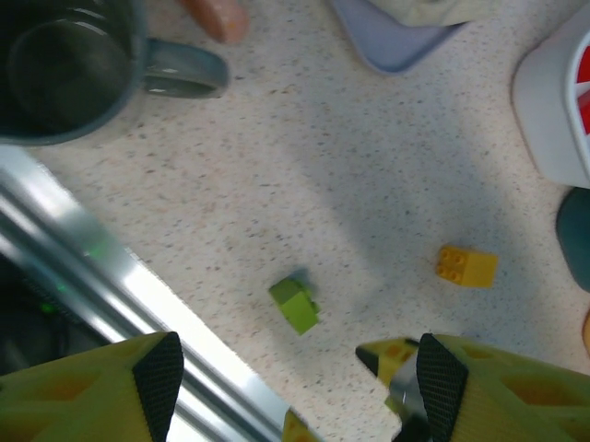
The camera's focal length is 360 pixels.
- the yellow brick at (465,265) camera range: 320 millimetres
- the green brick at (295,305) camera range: 262 millimetres
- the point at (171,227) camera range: 251 millimetres
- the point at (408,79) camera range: 300 millimetres
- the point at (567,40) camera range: 284 millimetres
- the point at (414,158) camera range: 316 millimetres
